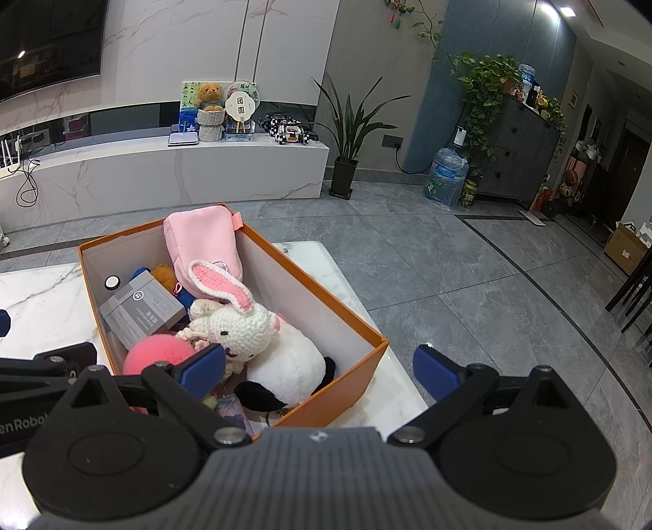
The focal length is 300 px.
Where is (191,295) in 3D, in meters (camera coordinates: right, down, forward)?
(-0.151, 0.025, 0.335)

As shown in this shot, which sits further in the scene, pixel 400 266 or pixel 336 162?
pixel 336 162

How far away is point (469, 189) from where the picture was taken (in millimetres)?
2020

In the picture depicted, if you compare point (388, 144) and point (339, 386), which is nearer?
point (339, 386)

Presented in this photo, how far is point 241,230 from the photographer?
380 mm

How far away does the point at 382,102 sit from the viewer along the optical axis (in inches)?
67.30

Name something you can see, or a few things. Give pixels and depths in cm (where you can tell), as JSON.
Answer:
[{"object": "potted plant", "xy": [346, 135], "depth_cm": 157.0}, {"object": "water jug", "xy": [446, 175]}]

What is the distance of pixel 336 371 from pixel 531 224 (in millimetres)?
2802

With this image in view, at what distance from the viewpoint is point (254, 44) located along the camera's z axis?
121.0cm

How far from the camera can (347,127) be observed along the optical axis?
155.2 cm

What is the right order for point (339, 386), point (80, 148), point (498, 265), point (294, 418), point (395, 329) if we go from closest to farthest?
point (294, 418)
point (339, 386)
point (395, 329)
point (80, 148)
point (498, 265)

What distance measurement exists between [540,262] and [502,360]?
3.921 feet

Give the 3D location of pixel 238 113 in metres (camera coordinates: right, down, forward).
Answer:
(-0.409, -0.799, 1.333)

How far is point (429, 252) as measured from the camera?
1464mm

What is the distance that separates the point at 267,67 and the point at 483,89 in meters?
1.517

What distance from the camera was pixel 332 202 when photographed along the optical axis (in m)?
1.689

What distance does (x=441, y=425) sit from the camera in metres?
0.060

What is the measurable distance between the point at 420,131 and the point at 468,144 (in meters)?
0.383
